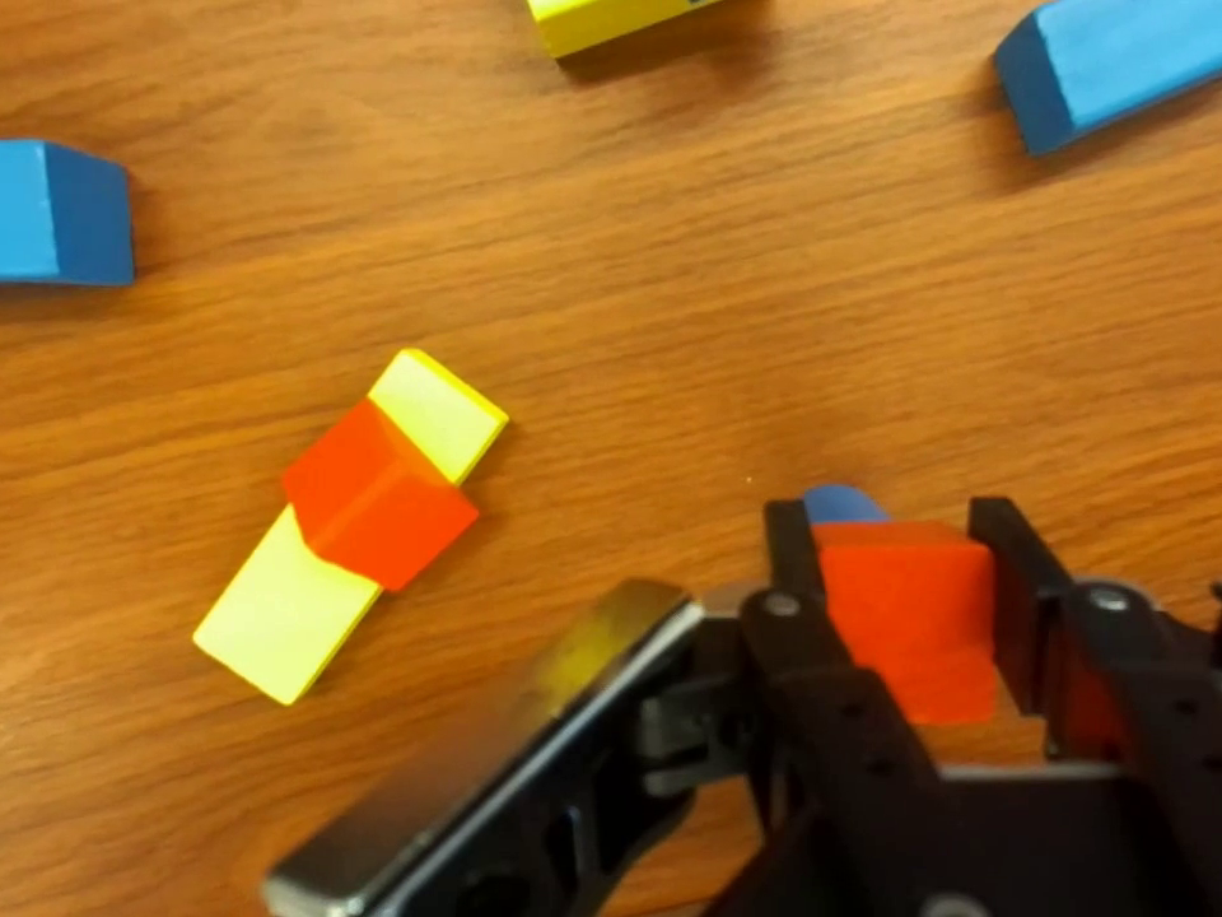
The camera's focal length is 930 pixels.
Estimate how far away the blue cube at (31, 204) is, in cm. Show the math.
True size: about 3.0 cm
Endpoints: (31, 140), (31, 282)
Size in pixels = 282 - 140 = 142 px
Distance from the camera = focal length * true size / size in pixels = 930 * 3.0 / 142 = 19.6 cm
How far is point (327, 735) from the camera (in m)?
0.244
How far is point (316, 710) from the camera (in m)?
0.243
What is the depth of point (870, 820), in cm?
7.9
